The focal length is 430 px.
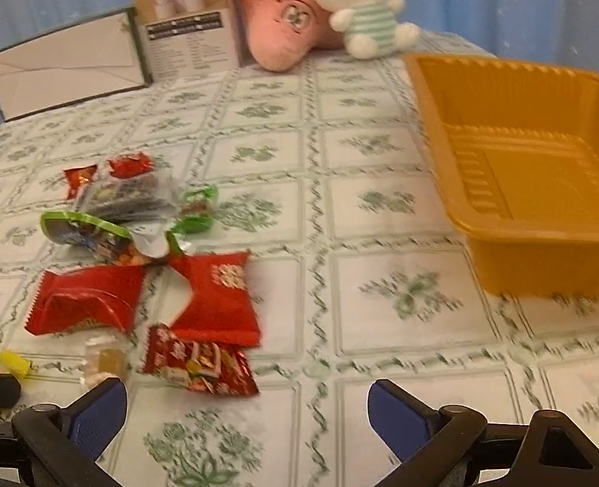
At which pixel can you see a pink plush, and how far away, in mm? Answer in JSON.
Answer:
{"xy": [277, 24], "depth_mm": 534}

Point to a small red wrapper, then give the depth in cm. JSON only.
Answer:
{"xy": [198, 360], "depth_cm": 18.2}

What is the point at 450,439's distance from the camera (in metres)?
0.077

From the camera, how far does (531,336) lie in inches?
7.77

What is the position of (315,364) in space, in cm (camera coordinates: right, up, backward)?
(0.8, -5.6, -20.0)

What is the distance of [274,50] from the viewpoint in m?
0.518

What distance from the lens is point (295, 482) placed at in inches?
6.10

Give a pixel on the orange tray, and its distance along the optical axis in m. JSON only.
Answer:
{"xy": [598, 261], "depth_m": 0.181}

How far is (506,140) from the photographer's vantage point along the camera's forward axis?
1.175 ft

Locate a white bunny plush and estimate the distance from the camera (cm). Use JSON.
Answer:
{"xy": [358, 0], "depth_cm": 51.0}

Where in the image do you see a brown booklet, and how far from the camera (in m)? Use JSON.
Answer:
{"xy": [184, 18], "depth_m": 0.540}

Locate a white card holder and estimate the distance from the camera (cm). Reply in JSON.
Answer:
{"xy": [61, 69], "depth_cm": 55.0}

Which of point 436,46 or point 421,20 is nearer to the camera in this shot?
point 436,46

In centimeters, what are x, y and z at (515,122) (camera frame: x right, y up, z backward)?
(20.7, 11.7, -36.9)

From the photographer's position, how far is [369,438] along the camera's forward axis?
0.548 ft

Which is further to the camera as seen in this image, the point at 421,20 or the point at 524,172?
the point at 421,20

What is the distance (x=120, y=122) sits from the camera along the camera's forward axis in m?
0.476

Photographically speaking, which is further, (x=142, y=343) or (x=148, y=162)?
(x=148, y=162)

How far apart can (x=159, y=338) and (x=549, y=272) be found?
0.630 ft

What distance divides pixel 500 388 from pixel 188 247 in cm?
20.3

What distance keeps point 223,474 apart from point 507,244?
0.159 meters

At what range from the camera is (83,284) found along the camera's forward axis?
0.716 feet

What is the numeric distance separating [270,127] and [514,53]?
633mm
